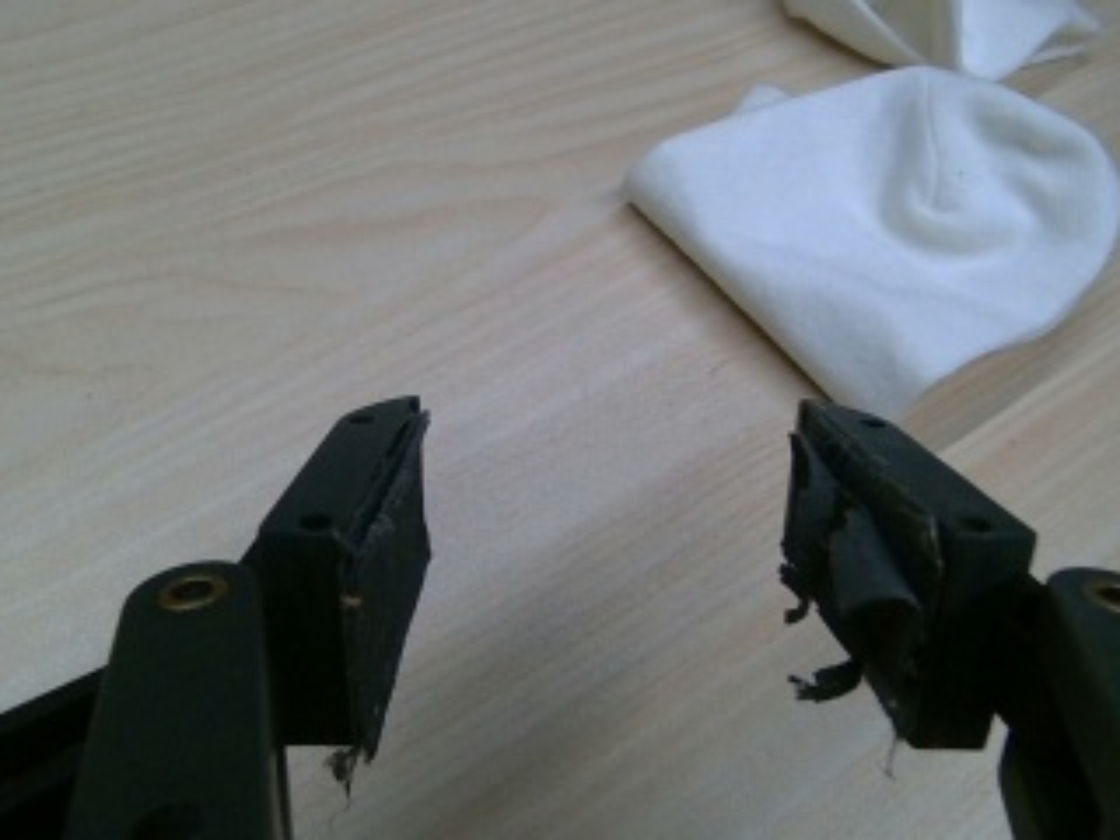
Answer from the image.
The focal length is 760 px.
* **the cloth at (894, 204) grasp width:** 79 mm
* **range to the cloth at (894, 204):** 174 mm
